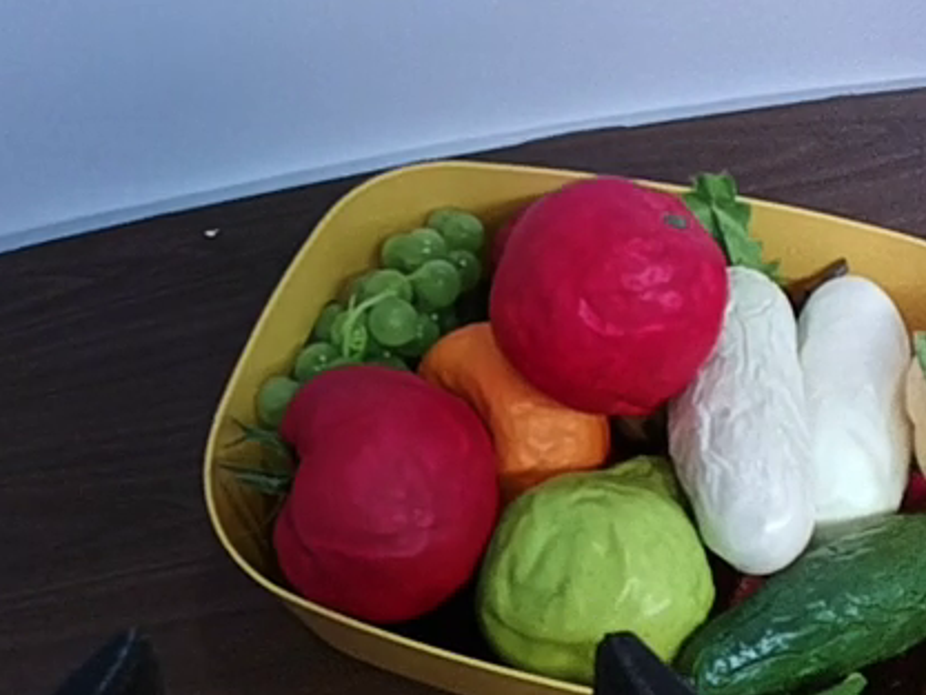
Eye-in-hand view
[request] Quick one: tapping the food at <889, 585> to move it nearer the red fruit at <385, 520>. left or right side, as seen in the image?
[reply] Right.
[request] Numbering them 1 and 2 from the right in this photo, which gets number 1, the red fruit at <385, 520> or the food at <889, 585>?
[reply] The food.
